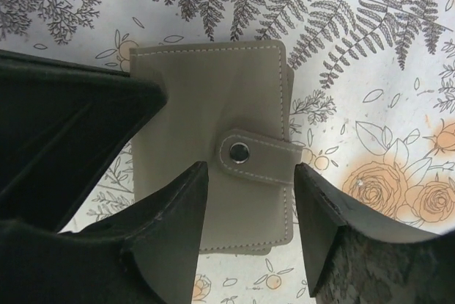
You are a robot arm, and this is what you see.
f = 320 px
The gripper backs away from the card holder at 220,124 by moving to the right.
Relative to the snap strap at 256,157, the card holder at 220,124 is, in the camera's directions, 2 cm left, 2 cm up and 0 cm back.
